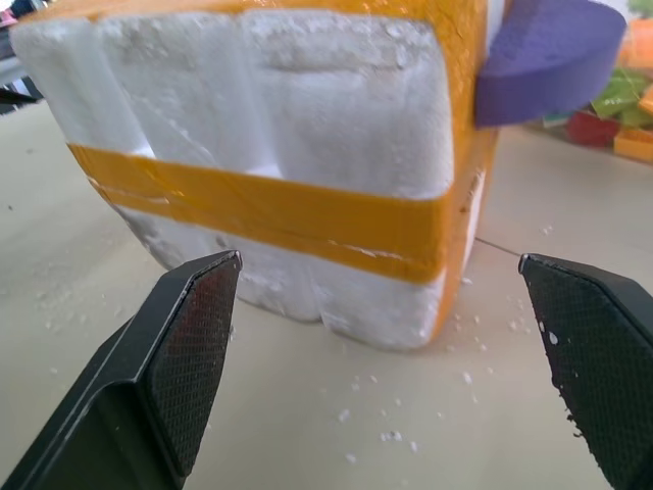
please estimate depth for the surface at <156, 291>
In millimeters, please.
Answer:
74 millimeters.
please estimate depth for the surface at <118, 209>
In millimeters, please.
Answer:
281 millimeters.
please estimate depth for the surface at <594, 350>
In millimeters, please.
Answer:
73 millimeters.
